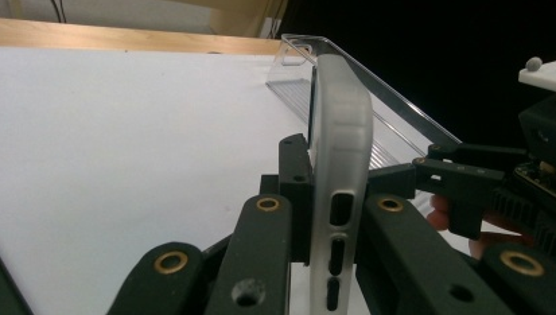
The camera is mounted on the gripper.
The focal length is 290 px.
Prompt: Any idea how far the phone at (338, 162) is from the point at (369, 290) in cm?
Response: about 4 cm

Prompt: Less than 10 cm from the camera: is that where the phone at (338, 162) is? (yes/no)
Response: yes

Prompt: Work out how far the point at (369, 290) is from the camera's viewpoint. I need it in cm.
Response: about 8 cm

Prompt: Give the 3D distance separating the point at (248, 217) and the point at (171, 66). I need it in cm.
Response: about 35 cm

Prompt: The point at (477, 279) is how far from the camera in cm?
Response: about 5 cm

